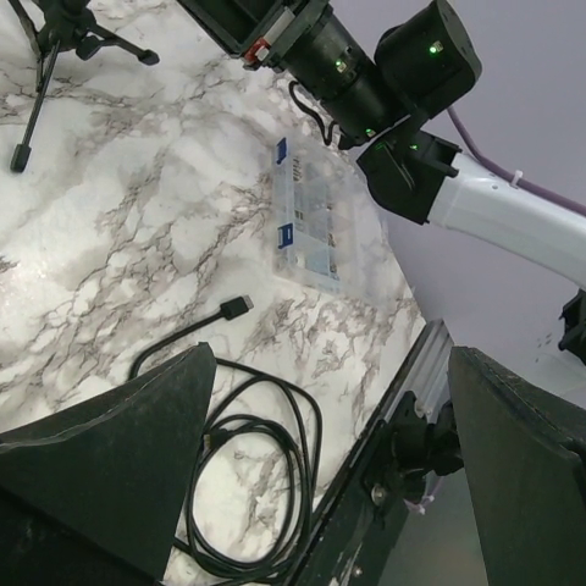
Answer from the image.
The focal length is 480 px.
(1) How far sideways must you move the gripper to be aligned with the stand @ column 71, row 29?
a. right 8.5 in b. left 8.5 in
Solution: b
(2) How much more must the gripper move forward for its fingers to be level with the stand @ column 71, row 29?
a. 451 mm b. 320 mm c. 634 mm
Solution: b
